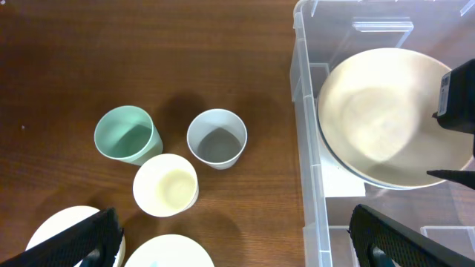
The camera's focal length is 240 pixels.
**Sliding the camera sideways to centre the green cup at (x=128, y=141), which way should it move, left or right?**
Left

**For someone being photographed and looking back at this camera, is the green cup at (x=128, y=141) on their right or left?**
Right

